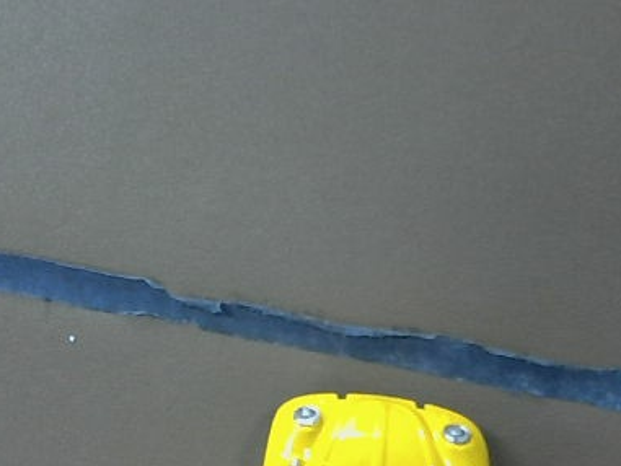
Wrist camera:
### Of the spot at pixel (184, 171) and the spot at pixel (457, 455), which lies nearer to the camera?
the spot at pixel (457, 455)

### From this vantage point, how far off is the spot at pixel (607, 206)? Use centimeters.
17.4 cm

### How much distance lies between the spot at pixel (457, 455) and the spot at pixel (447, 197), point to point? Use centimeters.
5.9 cm

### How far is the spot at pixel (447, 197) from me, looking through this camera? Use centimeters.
17.6 cm

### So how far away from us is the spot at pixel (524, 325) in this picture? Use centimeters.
17.3 cm

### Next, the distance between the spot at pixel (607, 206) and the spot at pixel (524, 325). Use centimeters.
3.3 cm

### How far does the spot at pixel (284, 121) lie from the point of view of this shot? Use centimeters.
18.0 cm

